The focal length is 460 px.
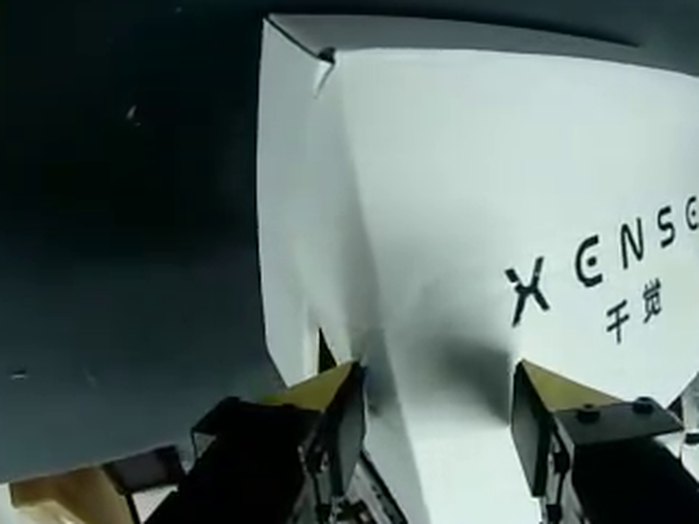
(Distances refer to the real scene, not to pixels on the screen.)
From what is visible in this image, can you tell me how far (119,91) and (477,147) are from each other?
9.7cm

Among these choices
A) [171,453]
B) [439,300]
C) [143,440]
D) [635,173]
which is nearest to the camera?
[439,300]

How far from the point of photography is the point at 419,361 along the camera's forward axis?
0.354ft

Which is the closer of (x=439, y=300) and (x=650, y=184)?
(x=439, y=300)

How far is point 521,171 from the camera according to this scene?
11.3 centimetres

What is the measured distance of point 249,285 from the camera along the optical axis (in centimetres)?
17.3

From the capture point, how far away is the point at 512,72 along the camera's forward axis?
10.8 centimetres

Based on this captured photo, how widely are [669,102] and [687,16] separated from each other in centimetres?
12.0

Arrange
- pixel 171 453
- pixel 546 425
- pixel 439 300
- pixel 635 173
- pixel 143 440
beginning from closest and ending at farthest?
pixel 546 425 → pixel 439 300 → pixel 635 173 → pixel 143 440 → pixel 171 453

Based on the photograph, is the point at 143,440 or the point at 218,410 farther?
the point at 143,440

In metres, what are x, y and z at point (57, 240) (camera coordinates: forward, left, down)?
(0.123, 0.094, -0.004)

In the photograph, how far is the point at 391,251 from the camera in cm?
10.0

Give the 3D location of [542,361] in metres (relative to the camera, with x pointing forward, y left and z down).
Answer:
(0.127, -0.057, 0.031)

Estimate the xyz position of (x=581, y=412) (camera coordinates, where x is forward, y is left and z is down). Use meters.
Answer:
(0.080, -0.045, 0.032)

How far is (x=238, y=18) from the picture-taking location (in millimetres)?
109

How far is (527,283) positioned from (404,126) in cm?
5.7

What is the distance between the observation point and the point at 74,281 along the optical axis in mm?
135

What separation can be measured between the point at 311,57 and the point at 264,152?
43 millimetres

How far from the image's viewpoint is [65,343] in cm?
14.7

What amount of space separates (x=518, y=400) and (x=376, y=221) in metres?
0.061

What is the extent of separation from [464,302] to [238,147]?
0.269 feet

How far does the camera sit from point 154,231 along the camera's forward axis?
14.0cm

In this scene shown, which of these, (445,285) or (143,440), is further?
(143,440)
